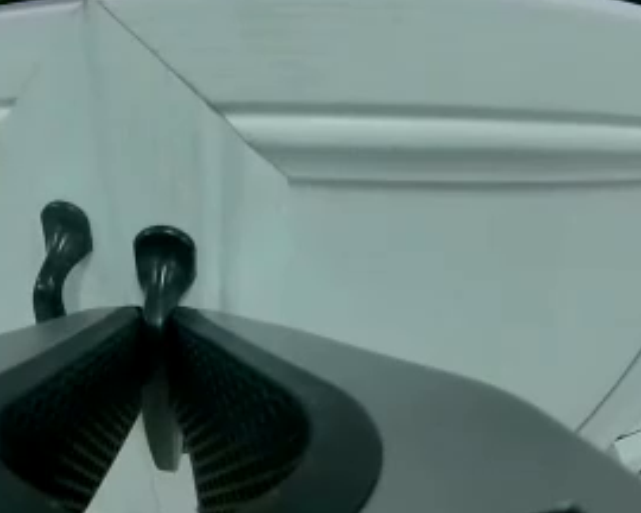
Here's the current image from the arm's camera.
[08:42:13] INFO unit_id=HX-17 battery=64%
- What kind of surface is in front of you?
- Pale, panelled cabinet doors
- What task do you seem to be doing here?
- You seem to be gripping a cabinet door's handle, probably to open or close the door.
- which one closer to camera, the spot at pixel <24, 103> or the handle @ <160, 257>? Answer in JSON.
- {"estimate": "spot at pixel <24, 103>"}
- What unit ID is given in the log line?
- The unit ID in the log line is HX-17.
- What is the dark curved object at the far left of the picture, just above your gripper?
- It is a dark, curved handle on a pale panelled door.
